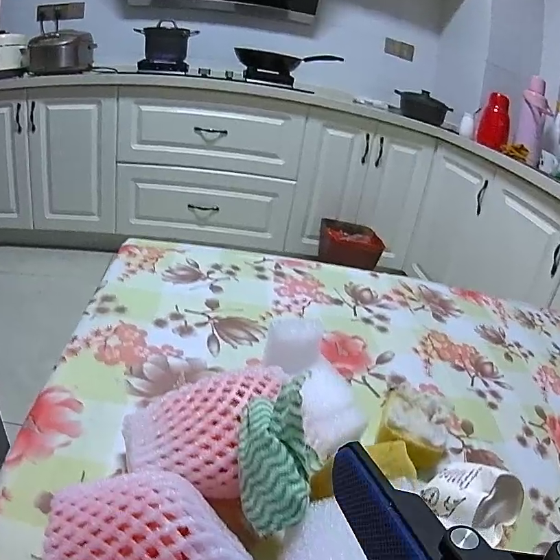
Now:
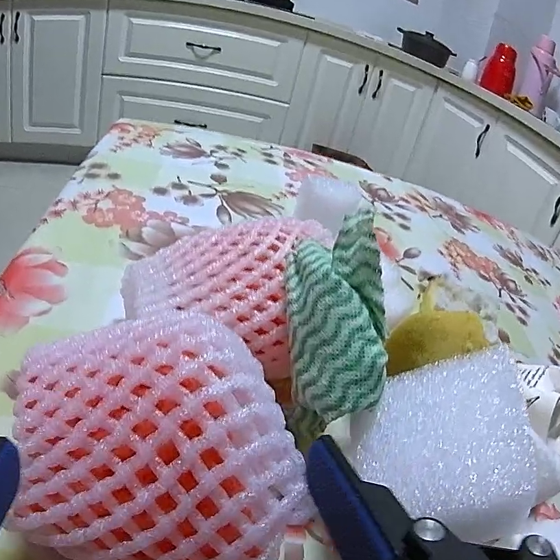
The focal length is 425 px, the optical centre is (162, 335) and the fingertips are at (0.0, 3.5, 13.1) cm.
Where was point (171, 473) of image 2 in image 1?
out of view
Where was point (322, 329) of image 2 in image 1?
[257, 473]
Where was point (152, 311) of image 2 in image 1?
[142, 462]
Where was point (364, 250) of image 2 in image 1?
[291, 415]
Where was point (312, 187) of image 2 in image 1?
[278, 329]
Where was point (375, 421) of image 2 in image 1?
[300, 533]
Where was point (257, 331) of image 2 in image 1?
[219, 470]
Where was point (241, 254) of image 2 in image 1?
[209, 410]
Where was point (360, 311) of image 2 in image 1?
[286, 460]
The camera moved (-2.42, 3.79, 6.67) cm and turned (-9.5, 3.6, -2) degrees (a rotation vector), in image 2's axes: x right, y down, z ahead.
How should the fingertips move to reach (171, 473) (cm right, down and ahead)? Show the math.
Match in image 1: out of view, so can't triangulate
Estimated depth: about 10.0 cm
Right of the camera: about 0.2 cm
Down from the camera: about 3.4 cm
Offset = (right, down, depth) - fingertips = (0.2, 3.4, 10.0) - (0.0, 3.5, 13.1) = (0.2, -0.1, -3.1) cm
Is that point where the fingertips would close? maybe
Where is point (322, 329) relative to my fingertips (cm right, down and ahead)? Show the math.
Match in image 1: (257, 473)
Lens distortion: small
Corrected for the turn = (257, 473) rotated by (9.5, -3.6, 2) degrees = (223, 400)
Disparity in x = 223 - 322 = -99 px
Pixels from centre = 223 - 162 = 61 px
Depth = (focal length * move right - pixels from centre * move ahead) / disparity = (425 * (-2.42) - 61 * 6.67) / (-99) = (-1028.5 - 406.87) / (-99) = -1435.37 / (-99) = 14.5 cm
Right of the camera: about 5.8 cm
Down from the camera: about -0.2 cm
Offset = (right, down, depth) - fingertips = (5.8, -0.2, 14.5) - (0.0, 3.5, 13.1) = (5.8, -3.7, 1.4) cm
Is that point where the fingertips would close? no
